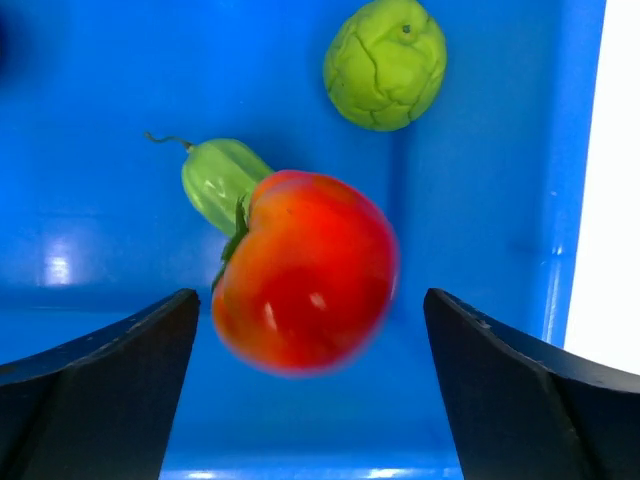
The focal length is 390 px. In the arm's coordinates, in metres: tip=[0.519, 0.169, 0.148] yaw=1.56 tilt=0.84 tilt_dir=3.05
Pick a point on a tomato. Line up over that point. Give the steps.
Tomato: at (303, 292)
Going straight down, the gripper lands at: (310, 296)
Gap right in the image ≈ -0.003 m
Gap up in the image ≈ 0.001 m
Image right, in the arm's axes = (cos(yaw), sin(yaw)) = (cos(1.56), sin(1.56)) = (0.011, 1.000)
Image up, in the arm's axes = (-sin(yaw), cos(yaw)) = (-1.000, 0.011)
Move = gap right × image right + gap up × image up = -0.003 × (0.011, 1.000) + 0.001 × (-1.000, 0.011) = (-0.001, -0.003) m
Target = tip + move = (0.519, 0.169) + (-0.001, -0.003) = (0.518, 0.166) m
Length of the move = √((-0.001)² + (-0.003)²) = 0.003 m
Lined up before the move (within 0.02 m)? 0.003 < 0.02, so yes
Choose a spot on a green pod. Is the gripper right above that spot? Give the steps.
Green pod: at (223, 170)
Going straight down, the gripper lands at: (310, 296)
Gap right in the image ≈ -0.043 m
Gap up in the image ≈ 0.057 m
Image right, in the arm's axes = (cos(yaw), sin(yaw)) = (cos(1.56), sin(1.56)) = (0.011, 1.000)
Image up, in the arm's axes = (-sin(yaw), cos(yaw)) = (-1.000, 0.011)
Move = gap right × image right + gap up × image up = -0.043 × (0.011, 1.000) + 0.057 × (-1.000, 0.011) = (-0.057, -0.042) m
Target = tip + move = (0.519, 0.169) + (-0.057, -0.042) = (0.462, 0.127) m
Length of the move = √((-0.057)² + (-0.042)²) = 0.071 m
Lined up (within 0.02 m)? 0.071 ≥ 0.02, so no
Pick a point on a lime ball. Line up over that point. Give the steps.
Lime ball: at (385, 60)
Going straight down, the gripper lands at: (310, 296)
Gap right in the image ≈ 0.040 m
Gap up in the image ≈ 0.108 m
Image right, in the arm's axes = (cos(yaw), sin(yaw)) = (cos(1.56), sin(1.56)) = (0.011, 1.000)
Image up, in the arm's axes = (-sin(yaw), cos(yaw)) = (-1.000, 0.011)
Move = gap right × image right + gap up × image up = 0.040 × (0.011, 1.000) + 0.108 × (-1.000, 0.011) = (-0.108, 0.041) m
Target = tip + move = (0.519, 0.169) + (-0.108, 0.041) = (0.411, 0.210) m
Length of the move = √((-0.108)² + 0.041²) = 0.116 m
Lined up before the move (within 0.02 m)? 0.116 ≥ 0.02, so no
